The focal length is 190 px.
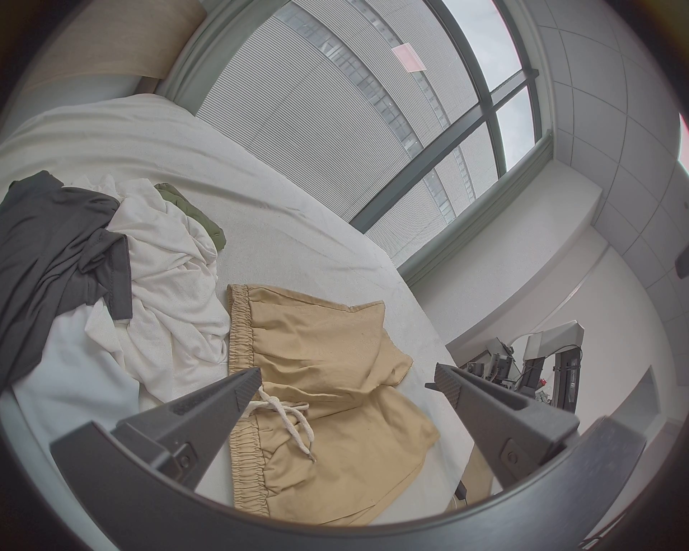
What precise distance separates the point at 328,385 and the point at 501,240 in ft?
7.532

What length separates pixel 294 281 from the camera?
0.394 m

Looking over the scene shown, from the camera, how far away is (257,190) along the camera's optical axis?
1.772 ft

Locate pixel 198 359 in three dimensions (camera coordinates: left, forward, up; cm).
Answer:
(15.1, 15.3, -8.8)

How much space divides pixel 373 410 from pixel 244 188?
631mm

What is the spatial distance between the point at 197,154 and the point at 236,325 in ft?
1.792

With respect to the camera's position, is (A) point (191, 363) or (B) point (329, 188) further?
(B) point (329, 188)

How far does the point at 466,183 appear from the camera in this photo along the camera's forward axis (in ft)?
4.818

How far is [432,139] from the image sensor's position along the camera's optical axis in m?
1.178

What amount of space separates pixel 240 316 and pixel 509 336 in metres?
2.840

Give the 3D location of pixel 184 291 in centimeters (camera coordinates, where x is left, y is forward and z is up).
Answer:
(17.3, 16.4, -1.7)

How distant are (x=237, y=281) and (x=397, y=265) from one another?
1.835 meters

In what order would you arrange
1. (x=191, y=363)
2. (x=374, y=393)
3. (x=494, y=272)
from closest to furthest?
(x=191, y=363)
(x=374, y=393)
(x=494, y=272)

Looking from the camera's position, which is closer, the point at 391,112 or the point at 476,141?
the point at 391,112

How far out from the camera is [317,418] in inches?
8.42

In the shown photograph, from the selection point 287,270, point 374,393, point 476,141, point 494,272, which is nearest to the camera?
point 374,393

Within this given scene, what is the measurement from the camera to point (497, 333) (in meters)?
1.911

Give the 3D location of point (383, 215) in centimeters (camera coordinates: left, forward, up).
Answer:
(-32.5, 145.3, 49.0)

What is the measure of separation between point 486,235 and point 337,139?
184.6cm

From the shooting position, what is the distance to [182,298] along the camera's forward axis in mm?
159

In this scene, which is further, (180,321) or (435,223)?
(435,223)

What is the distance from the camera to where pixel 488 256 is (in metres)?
1.695

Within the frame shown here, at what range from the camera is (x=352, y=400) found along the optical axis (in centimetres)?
24.1
